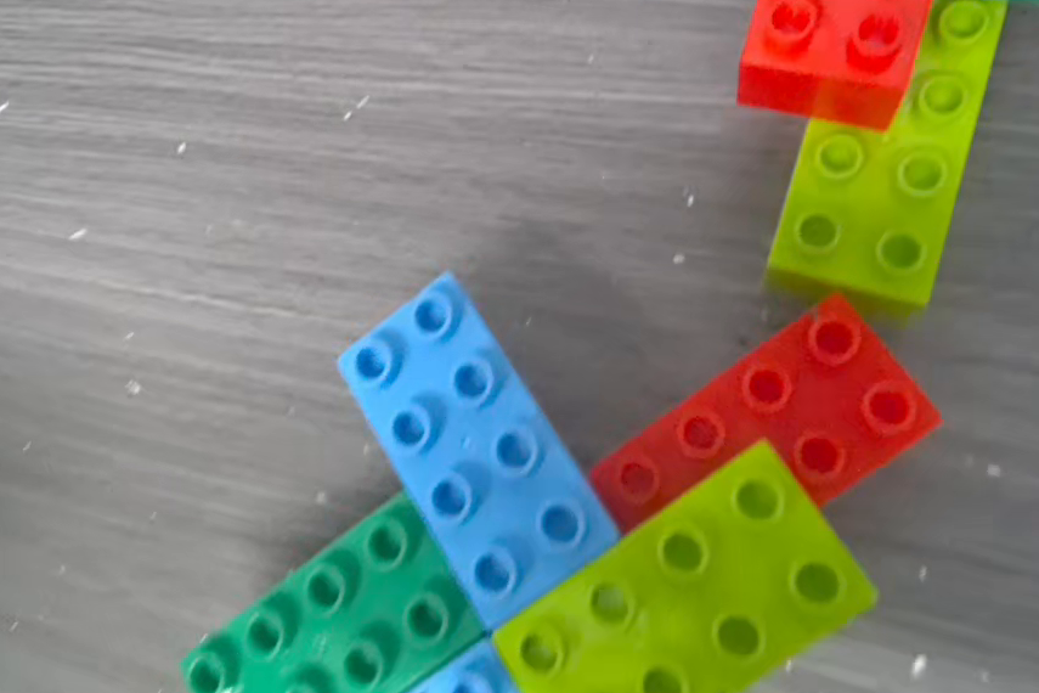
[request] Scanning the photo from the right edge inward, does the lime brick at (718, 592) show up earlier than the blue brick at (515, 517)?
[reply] Yes
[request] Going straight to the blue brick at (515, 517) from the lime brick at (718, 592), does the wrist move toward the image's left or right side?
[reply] Left
